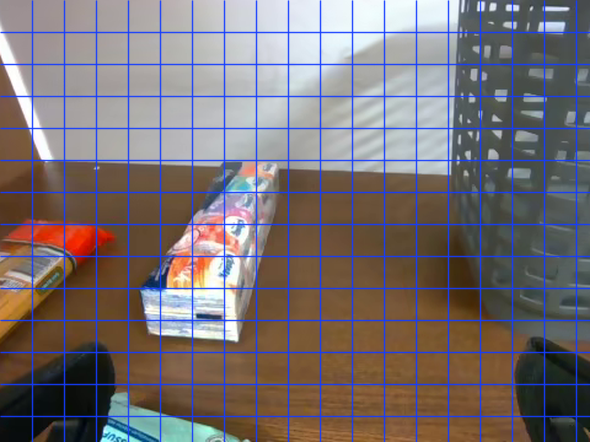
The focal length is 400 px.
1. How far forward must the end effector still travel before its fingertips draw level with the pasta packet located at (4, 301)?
Approx. 7.7 inches.
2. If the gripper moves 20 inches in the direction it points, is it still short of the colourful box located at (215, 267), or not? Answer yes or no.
No.
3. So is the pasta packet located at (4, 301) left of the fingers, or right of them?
Left.
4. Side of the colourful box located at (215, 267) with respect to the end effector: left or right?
Left.
